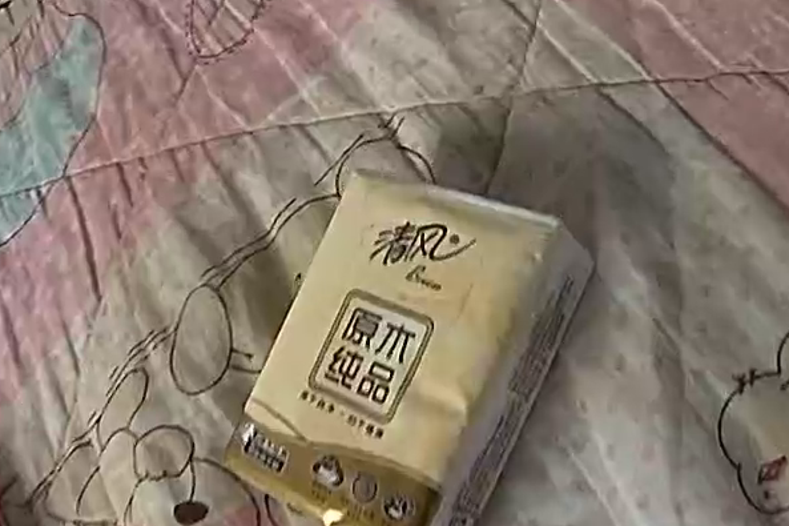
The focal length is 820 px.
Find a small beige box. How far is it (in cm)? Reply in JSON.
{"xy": [418, 338], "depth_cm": 16.0}
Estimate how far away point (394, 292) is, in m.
0.166
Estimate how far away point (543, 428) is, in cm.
16.5
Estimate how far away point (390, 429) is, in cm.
15.9
